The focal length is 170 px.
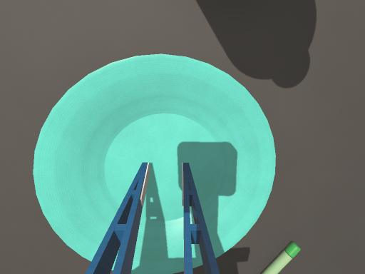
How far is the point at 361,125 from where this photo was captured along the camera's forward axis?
14.6cm

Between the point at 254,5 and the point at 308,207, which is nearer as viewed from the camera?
the point at 254,5

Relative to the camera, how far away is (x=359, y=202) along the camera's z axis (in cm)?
16.7

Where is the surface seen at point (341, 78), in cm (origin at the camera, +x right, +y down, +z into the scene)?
(12.3, -4.5, 13.3)

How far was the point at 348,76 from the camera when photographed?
133 millimetres

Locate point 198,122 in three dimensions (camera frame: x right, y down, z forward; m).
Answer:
(0.011, -0.010, 0.120)

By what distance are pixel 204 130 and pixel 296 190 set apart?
10.5 centimetres

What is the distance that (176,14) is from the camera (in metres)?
0.11

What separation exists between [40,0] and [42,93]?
0.05 meters

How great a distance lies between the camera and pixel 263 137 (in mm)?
113

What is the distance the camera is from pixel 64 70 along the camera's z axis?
0.342 feet

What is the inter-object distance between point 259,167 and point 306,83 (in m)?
0.07

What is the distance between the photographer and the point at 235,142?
121 millimetres

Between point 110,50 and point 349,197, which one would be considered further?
point 349,197

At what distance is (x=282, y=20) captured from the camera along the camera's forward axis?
0.12 meters

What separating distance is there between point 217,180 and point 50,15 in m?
0.15

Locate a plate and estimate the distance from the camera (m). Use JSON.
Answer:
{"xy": [164, 134], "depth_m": 0.119}
